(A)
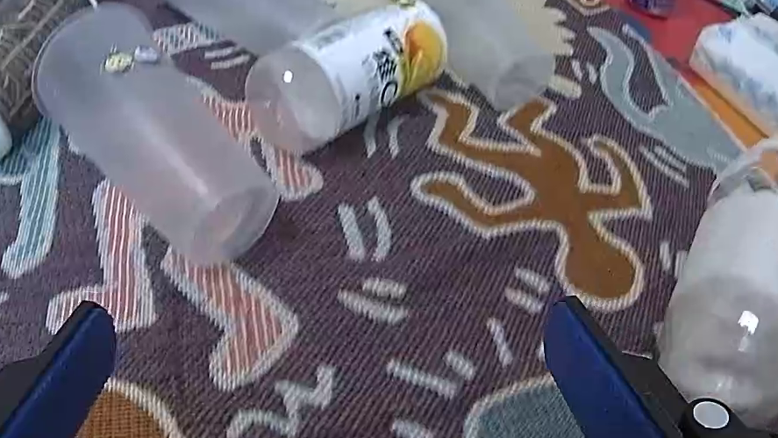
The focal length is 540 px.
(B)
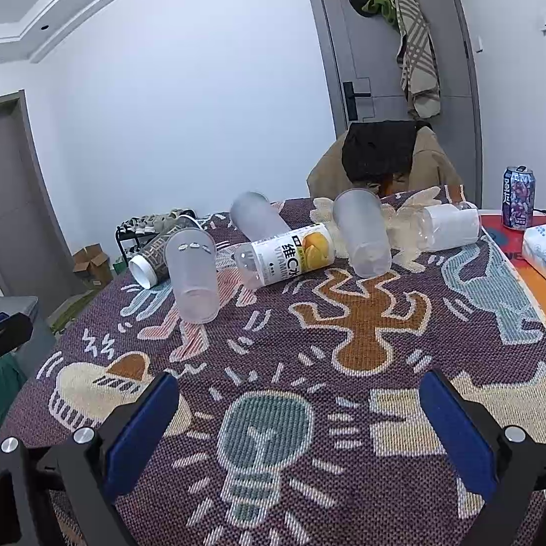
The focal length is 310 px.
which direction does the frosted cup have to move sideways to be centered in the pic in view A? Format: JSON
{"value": "right"}

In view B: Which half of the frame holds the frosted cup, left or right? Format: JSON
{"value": "right"}

